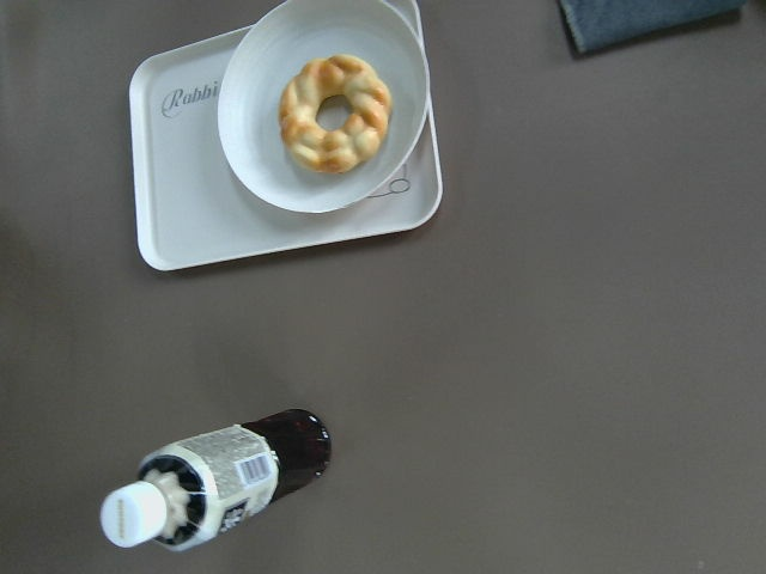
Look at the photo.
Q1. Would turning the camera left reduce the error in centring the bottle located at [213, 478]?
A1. yes

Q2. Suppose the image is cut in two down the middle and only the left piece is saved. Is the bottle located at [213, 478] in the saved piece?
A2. yes

